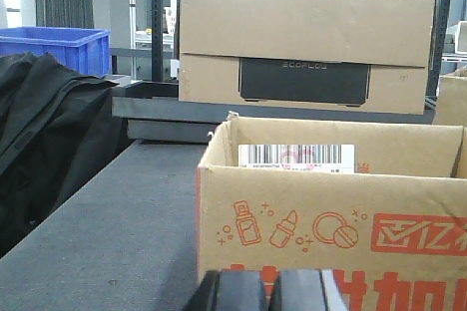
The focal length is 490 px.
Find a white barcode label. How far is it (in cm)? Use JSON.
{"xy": [296, 156], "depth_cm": 41.8}
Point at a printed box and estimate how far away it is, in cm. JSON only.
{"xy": [382, 243], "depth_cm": 27.0}
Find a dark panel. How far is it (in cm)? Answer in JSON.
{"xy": [303, 80], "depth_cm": 91.3}
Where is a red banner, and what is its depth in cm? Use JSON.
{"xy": [456, 237], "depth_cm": 26.8}
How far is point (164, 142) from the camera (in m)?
0.926
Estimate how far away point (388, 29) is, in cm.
88.7
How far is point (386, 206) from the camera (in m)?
0.265
